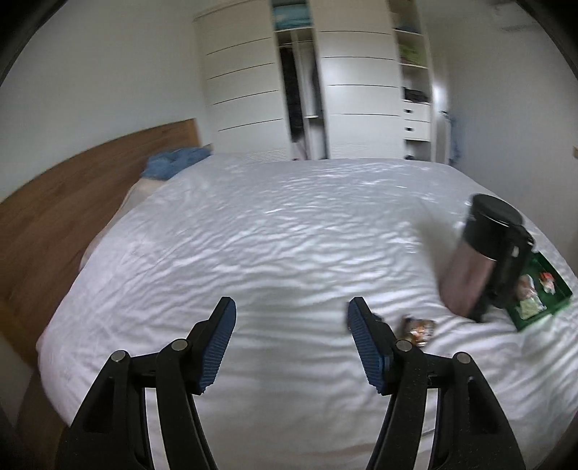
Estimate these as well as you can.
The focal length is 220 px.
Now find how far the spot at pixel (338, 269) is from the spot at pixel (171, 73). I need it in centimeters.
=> about 198.2 centimeters
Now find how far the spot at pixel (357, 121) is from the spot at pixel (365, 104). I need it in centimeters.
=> about 19.9 centimeters
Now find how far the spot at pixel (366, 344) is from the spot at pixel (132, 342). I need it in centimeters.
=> about 50.8 centimeters
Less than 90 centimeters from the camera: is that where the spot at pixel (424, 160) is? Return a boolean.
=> false
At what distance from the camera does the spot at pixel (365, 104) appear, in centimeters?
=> about 170.0 centimeters
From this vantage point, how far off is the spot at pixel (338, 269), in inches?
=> about 20.6 inches
